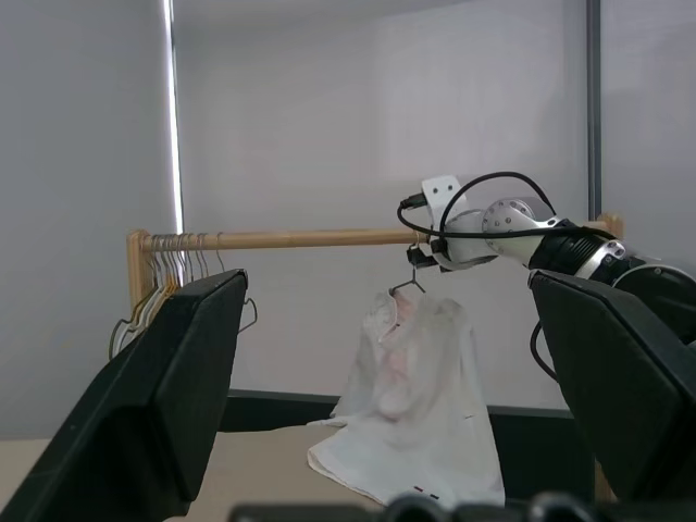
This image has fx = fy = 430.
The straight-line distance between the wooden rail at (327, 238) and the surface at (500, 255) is 0.368m.
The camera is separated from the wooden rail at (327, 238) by 0.744m.
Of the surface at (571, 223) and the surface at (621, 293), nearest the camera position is the surface at (621, 293).
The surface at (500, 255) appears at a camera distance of 0.429m.
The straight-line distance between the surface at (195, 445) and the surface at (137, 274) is 0.728m.
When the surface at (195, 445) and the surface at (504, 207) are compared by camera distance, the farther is the surface at (504, 207).
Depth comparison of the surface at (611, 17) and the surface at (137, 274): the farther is the surface at (611, 17).
